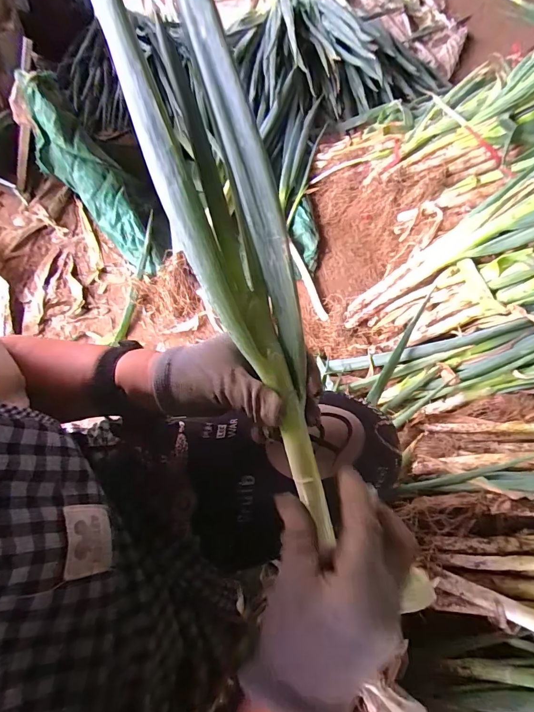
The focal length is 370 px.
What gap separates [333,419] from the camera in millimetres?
340

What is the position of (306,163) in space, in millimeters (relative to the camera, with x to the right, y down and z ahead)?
(128, -611, 1202)

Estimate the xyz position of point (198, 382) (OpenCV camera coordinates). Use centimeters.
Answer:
(-5.3, 2.1, 29.1)

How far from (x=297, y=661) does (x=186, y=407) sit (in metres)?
0.18

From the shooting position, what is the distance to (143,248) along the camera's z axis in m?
1.03

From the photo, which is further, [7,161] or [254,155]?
[7,161]

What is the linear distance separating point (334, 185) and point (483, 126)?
0.39 m

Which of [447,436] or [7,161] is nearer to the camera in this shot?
[447,436]

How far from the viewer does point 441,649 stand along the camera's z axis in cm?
51.0

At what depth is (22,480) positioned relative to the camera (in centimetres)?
22.8

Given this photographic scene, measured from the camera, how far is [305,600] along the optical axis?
0.710 feet

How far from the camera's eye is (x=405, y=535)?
240 millimetres

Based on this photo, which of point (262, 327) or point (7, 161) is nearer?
point (262, 327)

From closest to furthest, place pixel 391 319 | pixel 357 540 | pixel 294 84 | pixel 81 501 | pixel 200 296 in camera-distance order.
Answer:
pixel 357 540 < pixel 81 501 < pixel 391 319 < pixel 200 296 < pixel 294 84

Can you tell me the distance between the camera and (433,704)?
19.09 inches

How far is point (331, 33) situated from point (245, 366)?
1.52m

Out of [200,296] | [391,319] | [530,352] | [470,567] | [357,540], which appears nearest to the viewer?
[357,540]

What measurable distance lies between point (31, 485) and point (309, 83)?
148.6cm

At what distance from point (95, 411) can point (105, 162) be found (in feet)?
2.85

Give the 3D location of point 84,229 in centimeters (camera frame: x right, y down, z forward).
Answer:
(-52.4, -36.2, 109.9)

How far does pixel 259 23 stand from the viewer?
134.8cm

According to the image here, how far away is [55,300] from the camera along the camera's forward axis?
38.58 inches

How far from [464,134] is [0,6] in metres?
1.25
